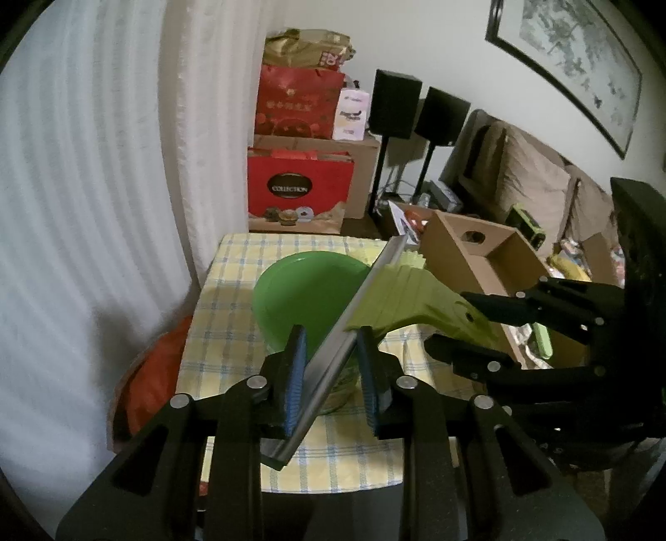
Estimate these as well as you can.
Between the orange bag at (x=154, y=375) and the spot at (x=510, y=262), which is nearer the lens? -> Pretty sure it's the orange bag at (x=154, y=375).
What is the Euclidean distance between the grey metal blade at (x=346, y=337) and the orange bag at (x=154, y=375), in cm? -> That's roughly 41.0 centimeters.
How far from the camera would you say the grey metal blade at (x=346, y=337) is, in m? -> Looks like 0.123 meters.
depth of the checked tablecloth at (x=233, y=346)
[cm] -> Its depth is about 29.2 centimeters.
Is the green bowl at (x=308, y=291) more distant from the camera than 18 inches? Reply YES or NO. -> NO.
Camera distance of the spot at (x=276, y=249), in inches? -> Approximately 16.9 inches.
